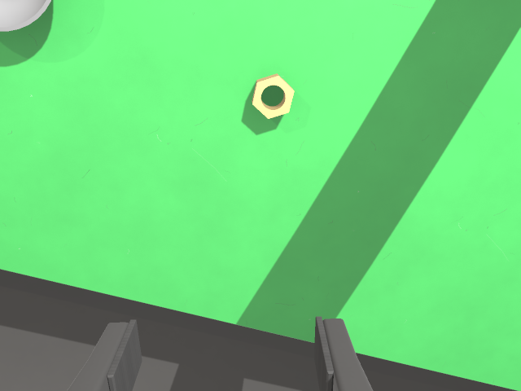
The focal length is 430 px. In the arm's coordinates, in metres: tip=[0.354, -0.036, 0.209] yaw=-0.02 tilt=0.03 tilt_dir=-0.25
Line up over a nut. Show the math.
Nut: pixel (278, 107)
Where the gripper would land: (238, 124)
Gap right in the picture ≈ 0.036 m
Gap up in the picture ≈ 0.017 m
Picture right, in the arm's axes = (cos(yaw), sin(yaw)) = (cos(-0.02), sin(-0.02)) = (1.000, -0.020)
Picture up, in the arm's axes = (-sin(yaw), cos(yaw)) = (0.020, 1.000)
Move = gap right * picture right + gap up * picture up = 0.036 * (1.000, -0.020) + 0.017 * (0.020, 1.000) = (0.036, 0.016) m
Target = tip + move = (0.354, -0.036) + (0.036, 0.016) = (0.390, -0.020) m
Distance to move = sqrt(0.036^2 + 0.016^2) = 0.039 m
Already lined up (within 0.02 m)? 0.039 >= 0.02, so no
